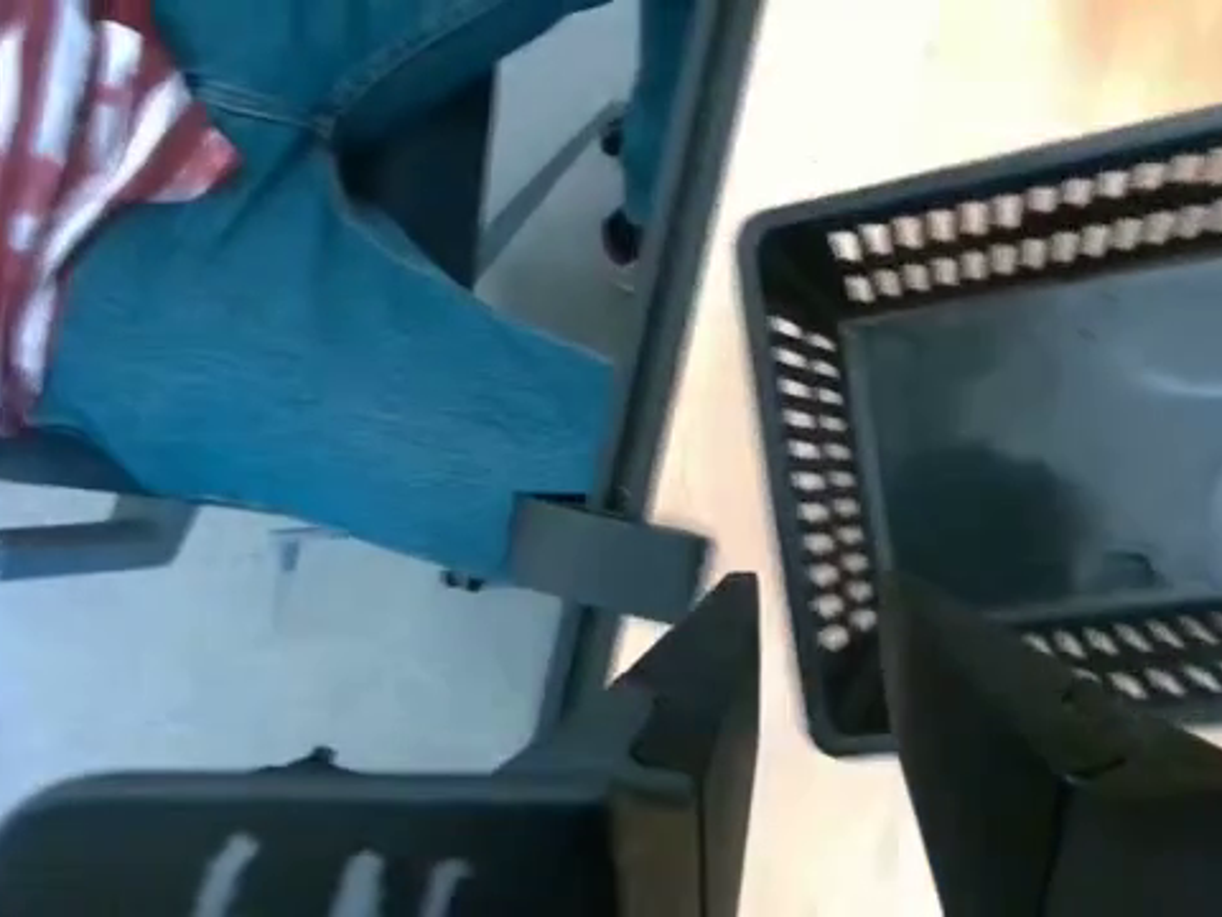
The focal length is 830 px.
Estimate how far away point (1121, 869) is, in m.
0.052
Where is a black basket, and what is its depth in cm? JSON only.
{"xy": [1151, 352], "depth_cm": 19.9}
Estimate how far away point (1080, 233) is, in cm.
18.6
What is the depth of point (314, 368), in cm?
44.5
